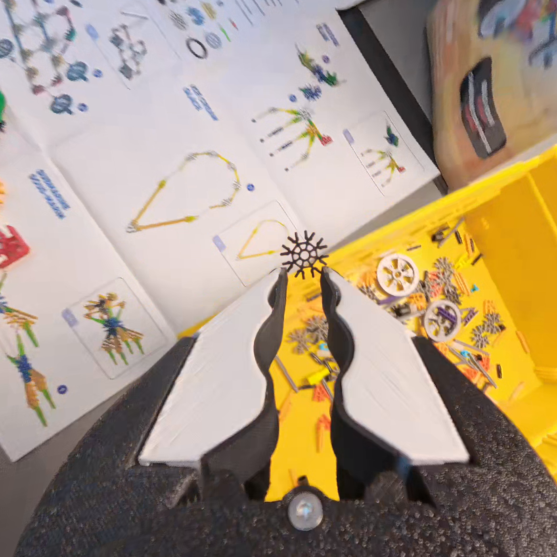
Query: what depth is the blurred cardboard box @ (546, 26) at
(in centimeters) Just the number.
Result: 19.9
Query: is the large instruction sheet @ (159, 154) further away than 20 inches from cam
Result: No.
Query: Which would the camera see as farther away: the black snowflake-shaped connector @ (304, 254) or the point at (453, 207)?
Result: point at (453, 207)
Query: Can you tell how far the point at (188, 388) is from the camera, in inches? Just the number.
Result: 3.1
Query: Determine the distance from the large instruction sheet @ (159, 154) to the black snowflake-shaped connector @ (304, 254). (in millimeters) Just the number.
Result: 185
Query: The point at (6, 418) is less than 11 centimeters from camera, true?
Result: No.
